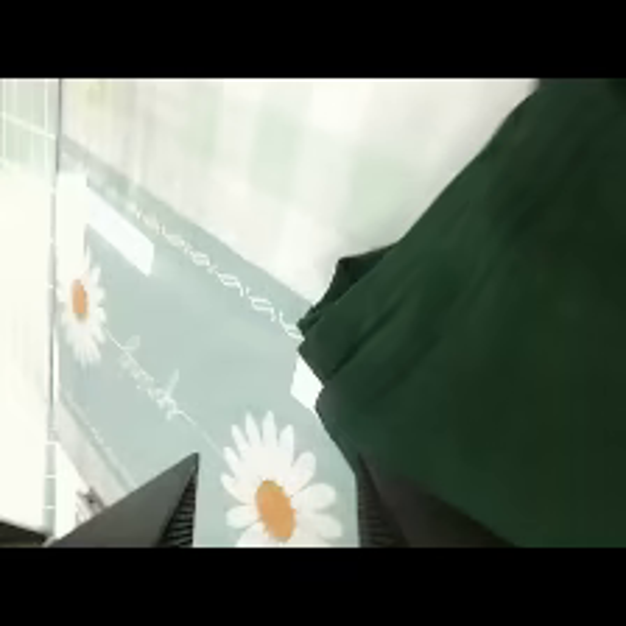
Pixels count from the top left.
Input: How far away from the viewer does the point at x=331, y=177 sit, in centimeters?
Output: 29.5
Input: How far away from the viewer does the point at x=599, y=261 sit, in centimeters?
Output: 20.6
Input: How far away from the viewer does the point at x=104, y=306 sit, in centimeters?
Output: 56.5
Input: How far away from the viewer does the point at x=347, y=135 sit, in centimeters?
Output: 28.0
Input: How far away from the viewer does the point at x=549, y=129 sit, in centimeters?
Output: 20.6
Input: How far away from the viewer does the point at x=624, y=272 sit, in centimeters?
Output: 20.1
